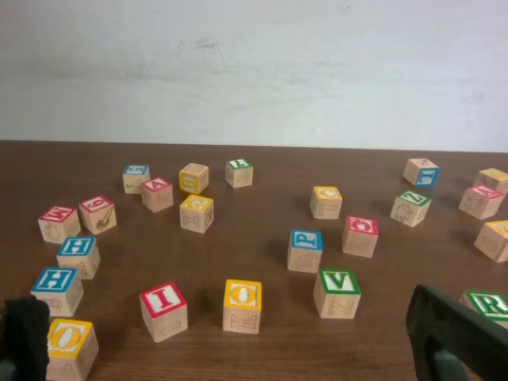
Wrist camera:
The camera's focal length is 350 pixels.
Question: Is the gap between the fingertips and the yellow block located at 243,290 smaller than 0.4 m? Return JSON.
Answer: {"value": true}

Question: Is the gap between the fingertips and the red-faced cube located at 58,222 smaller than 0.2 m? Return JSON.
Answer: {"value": false}

